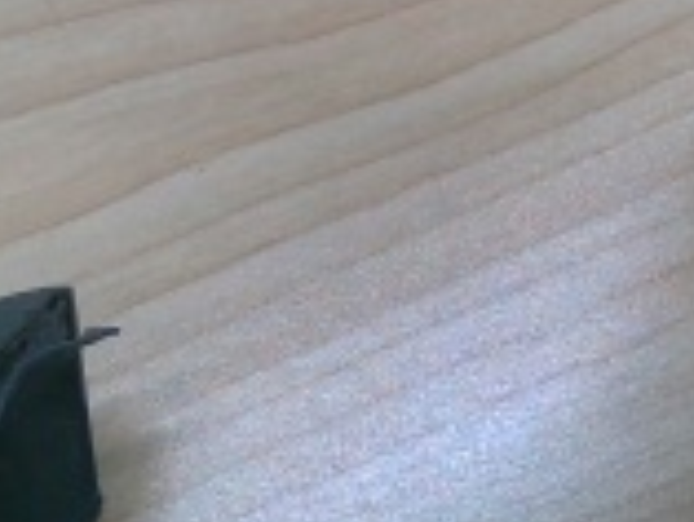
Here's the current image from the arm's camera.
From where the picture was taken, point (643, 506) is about 4.0 in away.
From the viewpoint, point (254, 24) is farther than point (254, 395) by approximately 1.1 in.
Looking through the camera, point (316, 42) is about 5.4 in away.
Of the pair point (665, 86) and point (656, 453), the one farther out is point (665, 86).
